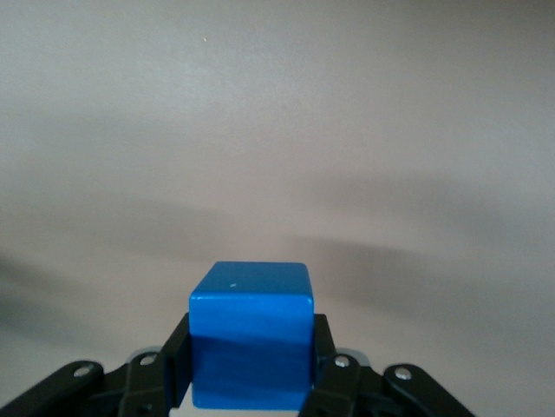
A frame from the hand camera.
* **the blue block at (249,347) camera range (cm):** 13.3
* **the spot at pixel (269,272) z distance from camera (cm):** 16.0
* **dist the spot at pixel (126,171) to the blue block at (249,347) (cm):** 24.8
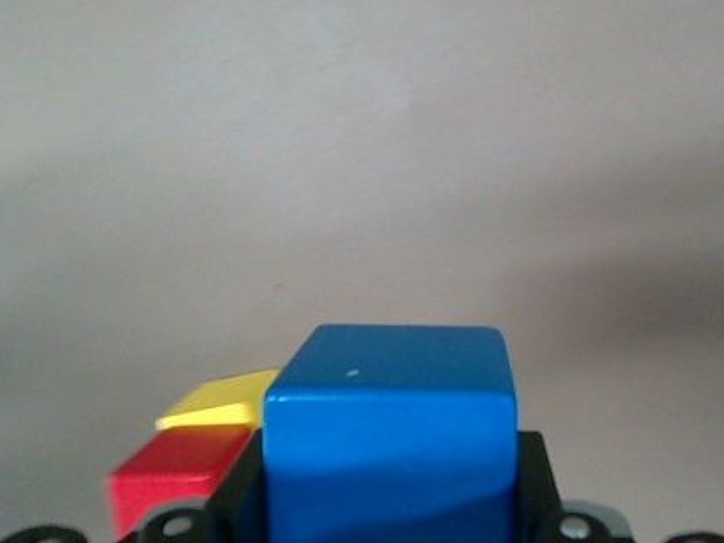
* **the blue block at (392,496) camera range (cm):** 13.5
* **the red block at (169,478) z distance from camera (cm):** 31.0
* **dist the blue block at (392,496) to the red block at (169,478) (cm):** 20.0
